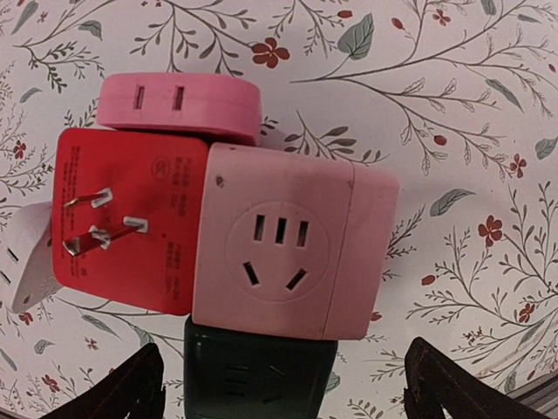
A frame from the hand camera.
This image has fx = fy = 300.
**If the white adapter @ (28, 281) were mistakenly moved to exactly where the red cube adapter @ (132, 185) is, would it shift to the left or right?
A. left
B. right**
B.

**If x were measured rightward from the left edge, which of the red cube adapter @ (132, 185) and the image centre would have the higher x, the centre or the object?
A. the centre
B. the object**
A.

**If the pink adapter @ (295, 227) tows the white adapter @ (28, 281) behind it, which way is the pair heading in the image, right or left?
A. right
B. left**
A.

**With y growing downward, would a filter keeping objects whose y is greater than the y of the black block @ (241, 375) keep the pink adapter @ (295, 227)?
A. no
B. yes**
A.

